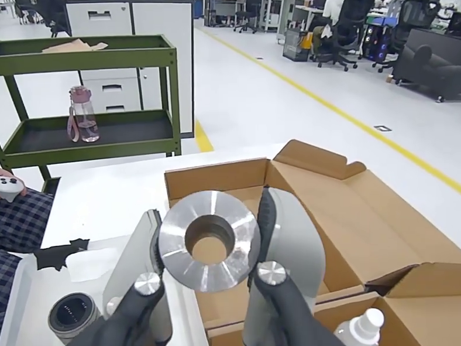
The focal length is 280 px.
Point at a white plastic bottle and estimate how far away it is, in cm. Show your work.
Pixel: (360, 333)
Edges: (340, 325), (379, 333)
Apparent span = sqrt((379 - 340)^2 + (333 - 325)^2) = 40 px
Actual span ≈ 3.5 cm
Distance = focal length * actual span / apparent span = 280 * 3.5 / 40 = 24.5 cm
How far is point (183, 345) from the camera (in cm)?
35.5
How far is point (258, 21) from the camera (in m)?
5.68
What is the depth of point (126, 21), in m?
1.68
